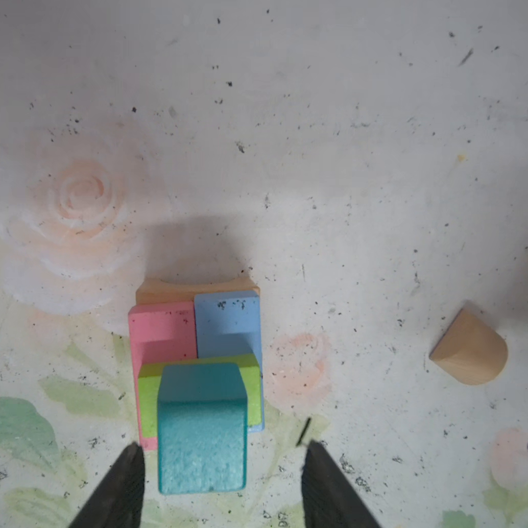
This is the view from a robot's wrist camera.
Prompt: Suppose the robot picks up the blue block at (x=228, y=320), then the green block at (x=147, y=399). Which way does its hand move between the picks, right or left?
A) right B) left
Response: B

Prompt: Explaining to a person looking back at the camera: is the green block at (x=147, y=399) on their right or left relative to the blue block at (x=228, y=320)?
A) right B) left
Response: A

